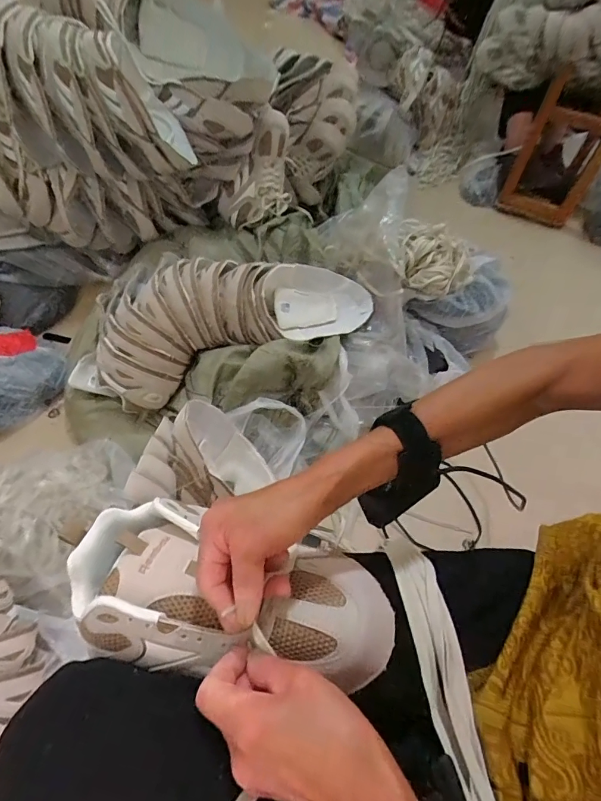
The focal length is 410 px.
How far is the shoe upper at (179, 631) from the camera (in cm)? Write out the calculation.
Endpoints: (68, 559), (393, 648)
Physical size ≈ 25.7 cm
Apparent size = √((393 - 68)² + (648 - 559)²) = 337 px
Depth = focal length · physical size / apparent size = 410 · 25.7 / 337 = 31.3 cm
